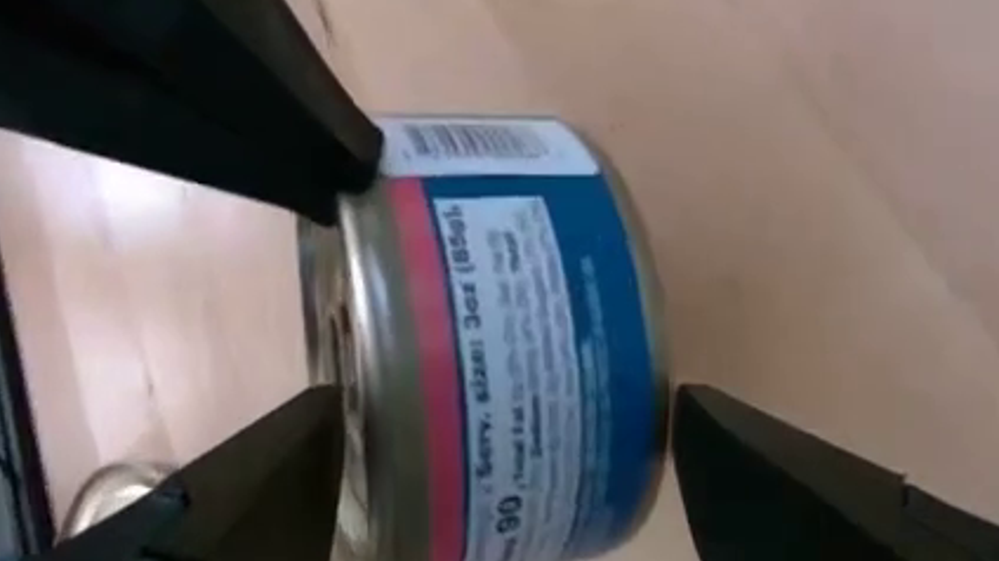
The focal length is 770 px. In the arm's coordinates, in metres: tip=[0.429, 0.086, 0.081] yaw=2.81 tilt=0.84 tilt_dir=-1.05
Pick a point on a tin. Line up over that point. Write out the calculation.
Tin: pixel (500, 373)
Going straight down, the gripper lands at: (509, 419)
Gap right in the picture ≈ 0.008 m
Gap up in the picture ≈ 0.006 m
Picture right, in the arm's axes = (cos(yaw), sin(yaw)) = (cos(2.81), sin(2.81)) = (-0.946, 0.326)
Picture up, in the arm's axes = (-sin(yaw), cos(yaw)) = (-0.326, -0.946)
Move = gap right × picture right + gap up × picture up = 0.008 × (-0.946, 0.326) + 0.006 × (-0.326, -0.946) = (-0.010, -0.003) m
Target = tip + move = (0.429, 0.086) + (-0.010, -0.003) = (0.419, 0.083) m
Length of the move = √((-0.010)² + (-0.003)²) = 0.010 m
Lined up before moving (within 0.02 m)? 0.010 < 0.02, so yes
